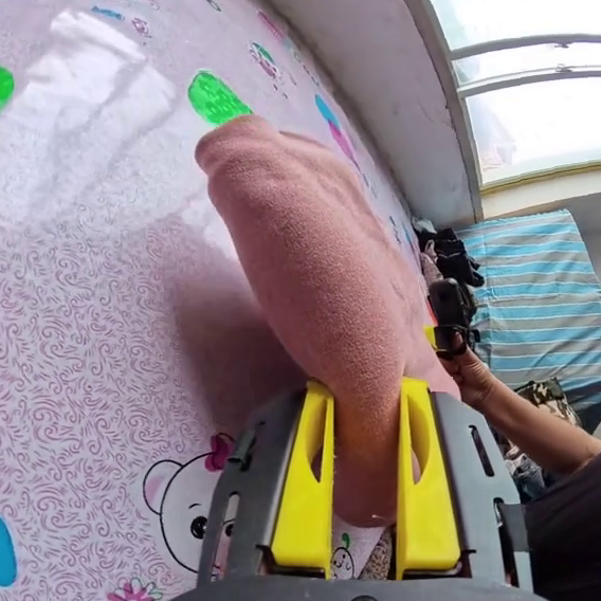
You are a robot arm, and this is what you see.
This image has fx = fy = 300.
If I'm looking through this camera, how far away is the point at column 474, row 232?
Answer:
Approx. 2.16 metres.
If I'm looking through this camera, how far away is the point at column 354, row 117?
Answer:
Approx. 1.49 metres.
If I'm looking through this camera, how far away is the point at column 475, row 224?
Answer:
Approx. 2.19 metres.
